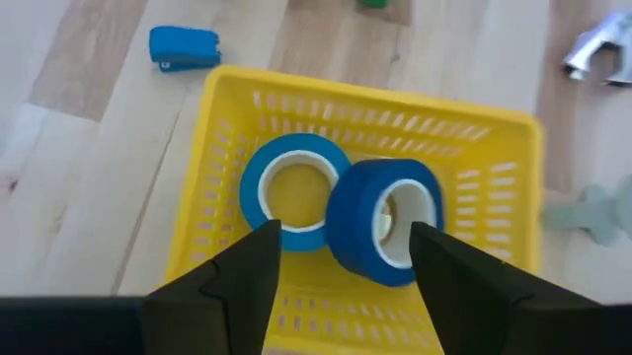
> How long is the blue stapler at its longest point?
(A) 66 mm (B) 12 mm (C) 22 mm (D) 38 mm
(D) 38 mm
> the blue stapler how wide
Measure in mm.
25 mm
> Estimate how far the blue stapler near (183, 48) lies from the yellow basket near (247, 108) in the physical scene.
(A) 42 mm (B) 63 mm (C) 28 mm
(B) 63 mm
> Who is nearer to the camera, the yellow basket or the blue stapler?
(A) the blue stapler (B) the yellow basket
(B) the yellow basket
